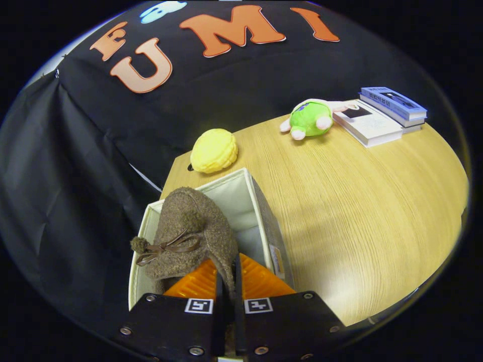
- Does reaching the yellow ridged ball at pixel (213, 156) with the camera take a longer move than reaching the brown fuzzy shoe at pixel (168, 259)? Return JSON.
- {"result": "yes"}
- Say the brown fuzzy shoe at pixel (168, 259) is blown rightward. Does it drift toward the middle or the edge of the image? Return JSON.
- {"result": "the middle"}
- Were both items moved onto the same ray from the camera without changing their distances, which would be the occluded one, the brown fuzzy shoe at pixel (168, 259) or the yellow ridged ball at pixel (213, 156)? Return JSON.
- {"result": "the yellow ridged ball"}
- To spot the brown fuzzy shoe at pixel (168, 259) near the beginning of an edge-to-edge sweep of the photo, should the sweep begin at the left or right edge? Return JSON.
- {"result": "left"}
